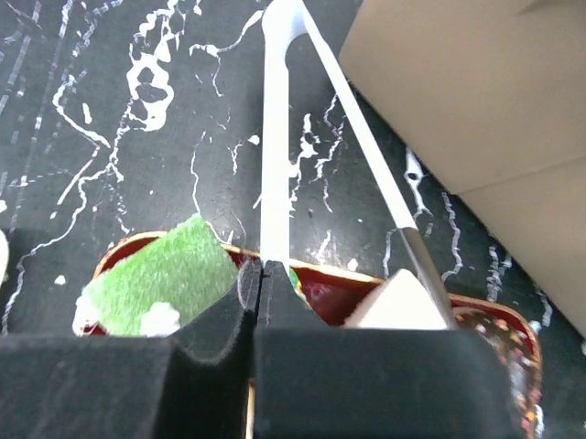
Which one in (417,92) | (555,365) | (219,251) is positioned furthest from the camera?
(555,365)

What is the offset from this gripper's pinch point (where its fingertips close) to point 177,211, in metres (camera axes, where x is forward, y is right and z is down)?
(0.064, -0.051, -0.023)

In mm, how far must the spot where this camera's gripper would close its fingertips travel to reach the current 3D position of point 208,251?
28

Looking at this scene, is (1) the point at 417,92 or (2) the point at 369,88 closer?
(1) the point at 417,92

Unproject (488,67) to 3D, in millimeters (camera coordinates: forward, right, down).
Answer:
(149, 73, -57)

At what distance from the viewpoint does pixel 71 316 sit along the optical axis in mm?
196

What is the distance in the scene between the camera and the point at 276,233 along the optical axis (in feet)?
0.511

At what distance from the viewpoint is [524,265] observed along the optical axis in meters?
0.234

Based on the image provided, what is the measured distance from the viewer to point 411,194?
0.788 feet

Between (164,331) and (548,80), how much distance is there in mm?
160

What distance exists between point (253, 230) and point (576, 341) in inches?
8.45

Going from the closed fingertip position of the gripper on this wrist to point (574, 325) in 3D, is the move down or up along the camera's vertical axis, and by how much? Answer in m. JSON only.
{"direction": "down", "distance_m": 0.044}

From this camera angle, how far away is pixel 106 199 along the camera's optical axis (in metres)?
0.207

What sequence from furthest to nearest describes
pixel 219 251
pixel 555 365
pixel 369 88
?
pixel 555 365, pixel 369 88, pixel 219 251

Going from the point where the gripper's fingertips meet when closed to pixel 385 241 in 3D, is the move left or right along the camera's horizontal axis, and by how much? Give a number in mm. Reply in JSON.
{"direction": "right", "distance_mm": 66}

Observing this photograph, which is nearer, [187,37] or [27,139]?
[27,139]

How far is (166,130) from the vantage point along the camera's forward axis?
0.712 ft

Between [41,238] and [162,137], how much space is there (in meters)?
0.081

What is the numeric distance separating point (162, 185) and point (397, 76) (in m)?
0.133

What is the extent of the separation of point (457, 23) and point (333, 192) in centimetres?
10.9

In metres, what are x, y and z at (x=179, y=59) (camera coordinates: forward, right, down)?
(0.223, -0.064, -0.090)

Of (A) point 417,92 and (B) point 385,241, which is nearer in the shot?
(A) point 417,92

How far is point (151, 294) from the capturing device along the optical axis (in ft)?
0.481

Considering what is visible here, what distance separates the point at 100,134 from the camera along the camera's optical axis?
0.689ft

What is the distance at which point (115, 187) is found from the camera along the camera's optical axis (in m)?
0.208

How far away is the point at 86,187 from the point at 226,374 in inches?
7.43

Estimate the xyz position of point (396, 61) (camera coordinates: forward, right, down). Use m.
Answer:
(0.187, 0.048, -0.074)
